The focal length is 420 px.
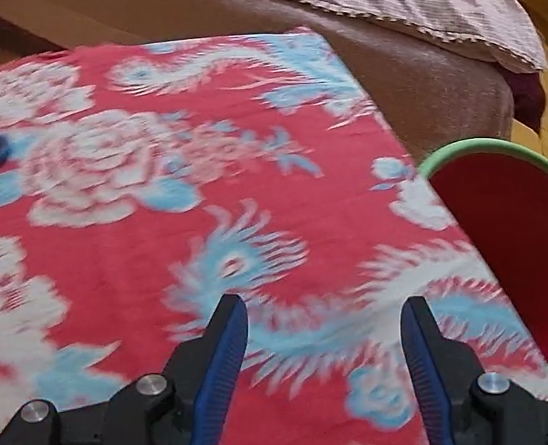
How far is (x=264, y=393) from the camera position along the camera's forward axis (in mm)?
194

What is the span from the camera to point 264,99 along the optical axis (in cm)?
33.3

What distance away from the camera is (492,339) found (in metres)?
0.220

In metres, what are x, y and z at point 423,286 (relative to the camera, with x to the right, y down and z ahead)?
(0.090, 0.040, 0.240)

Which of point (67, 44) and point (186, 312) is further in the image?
point (67, 44)

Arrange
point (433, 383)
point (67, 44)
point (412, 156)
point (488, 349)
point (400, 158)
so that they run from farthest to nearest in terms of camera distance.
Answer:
1. point (67, 44)
2. point (412, 156)
3. point (400, 158)
4. point (488, 349)
5. point (433, 383)

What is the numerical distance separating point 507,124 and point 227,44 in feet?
1.911

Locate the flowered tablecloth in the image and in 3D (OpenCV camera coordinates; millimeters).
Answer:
(119, 239), at (-93, 11, 237)

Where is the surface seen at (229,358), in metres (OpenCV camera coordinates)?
(-0.012, 0.035, 0.104)

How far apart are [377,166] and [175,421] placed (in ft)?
0.850

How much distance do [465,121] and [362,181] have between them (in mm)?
505

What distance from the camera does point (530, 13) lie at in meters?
2.093

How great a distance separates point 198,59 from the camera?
35.9cm

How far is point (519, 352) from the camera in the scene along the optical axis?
0.214m

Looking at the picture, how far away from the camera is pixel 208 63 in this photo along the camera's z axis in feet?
1.171

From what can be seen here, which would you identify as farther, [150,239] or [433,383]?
[150,239]

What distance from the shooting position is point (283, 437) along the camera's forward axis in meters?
0.182

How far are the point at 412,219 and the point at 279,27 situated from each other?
0.575 metres
